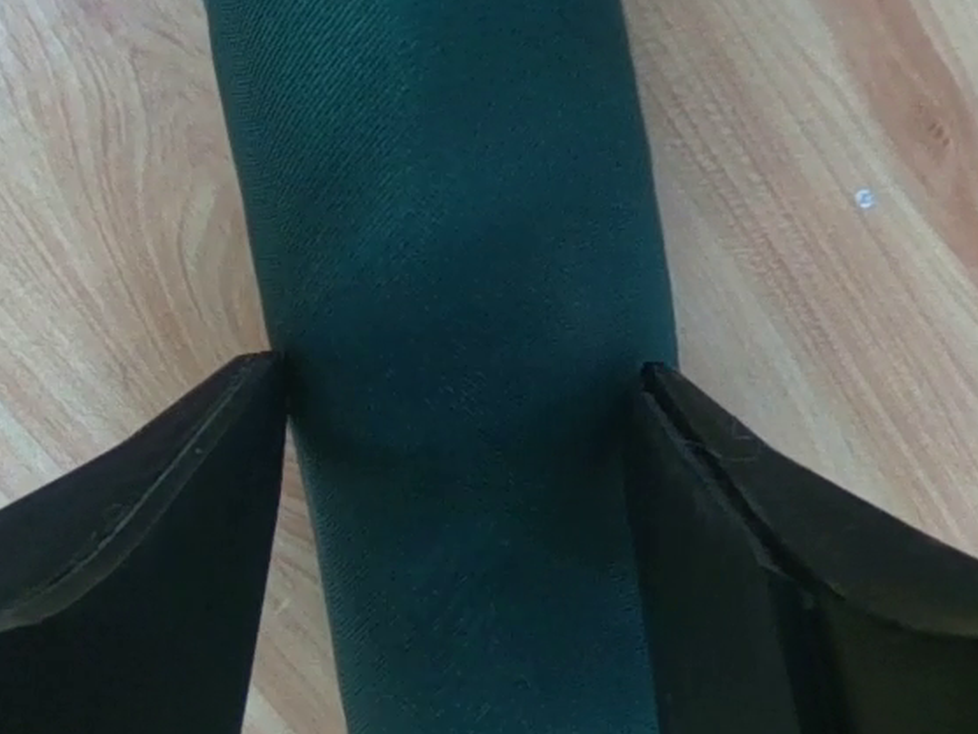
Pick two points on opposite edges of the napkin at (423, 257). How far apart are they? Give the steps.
True span ~ 5.4 cm
Edge pixels: (260, 287), (659, 215)
Span in the image = sqrt((659 - 260)**2 + (287 - 215)**2) = 405 px
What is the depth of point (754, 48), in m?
0.174
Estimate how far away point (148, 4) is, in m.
0.158
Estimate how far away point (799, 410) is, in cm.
18.9
